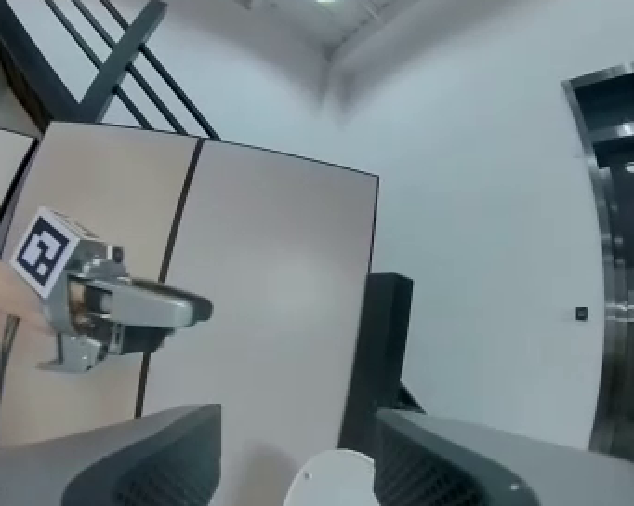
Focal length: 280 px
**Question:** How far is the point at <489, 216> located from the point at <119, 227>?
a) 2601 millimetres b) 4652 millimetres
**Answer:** a

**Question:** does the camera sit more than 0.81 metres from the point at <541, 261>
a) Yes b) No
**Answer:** a

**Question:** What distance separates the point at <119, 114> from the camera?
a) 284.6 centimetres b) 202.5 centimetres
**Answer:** b

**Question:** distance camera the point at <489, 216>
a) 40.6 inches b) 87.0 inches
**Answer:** b

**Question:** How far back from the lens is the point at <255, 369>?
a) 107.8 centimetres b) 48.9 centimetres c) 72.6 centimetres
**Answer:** a

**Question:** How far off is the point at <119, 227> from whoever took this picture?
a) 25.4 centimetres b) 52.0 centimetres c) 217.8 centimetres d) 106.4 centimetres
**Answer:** d

